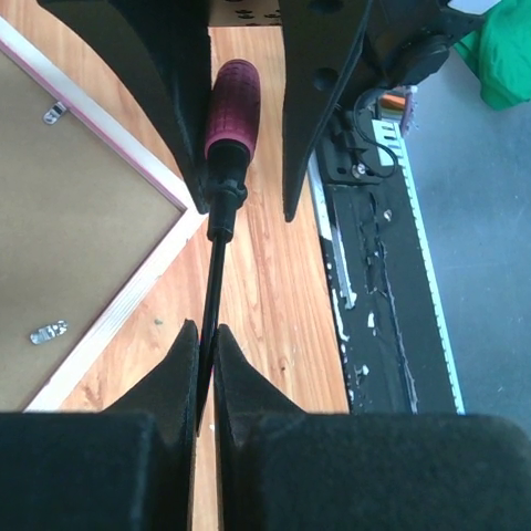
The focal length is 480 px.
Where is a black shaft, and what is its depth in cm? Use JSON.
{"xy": [219, 242], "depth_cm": 15.4}
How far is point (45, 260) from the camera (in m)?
0.302
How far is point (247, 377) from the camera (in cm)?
9.8
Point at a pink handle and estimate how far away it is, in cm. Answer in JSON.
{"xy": [231, 110], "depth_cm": 17.6}
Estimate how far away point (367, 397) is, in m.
0.397
